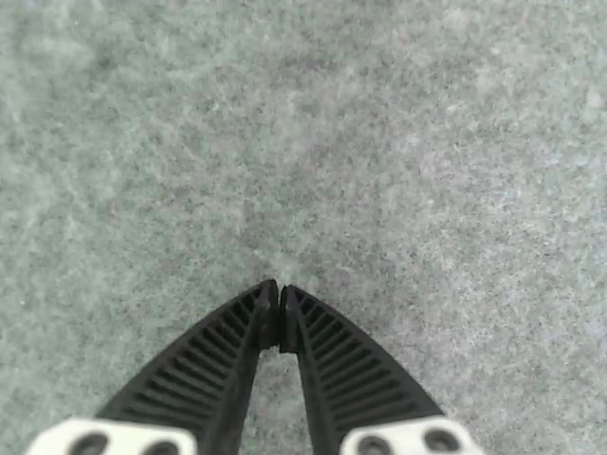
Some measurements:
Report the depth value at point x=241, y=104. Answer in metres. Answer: roughly 0.134m
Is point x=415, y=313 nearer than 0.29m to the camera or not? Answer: yes
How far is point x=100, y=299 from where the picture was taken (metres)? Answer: roughly 0.125m
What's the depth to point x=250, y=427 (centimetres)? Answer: roughly 12.9cm
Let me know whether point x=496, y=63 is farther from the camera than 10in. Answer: no
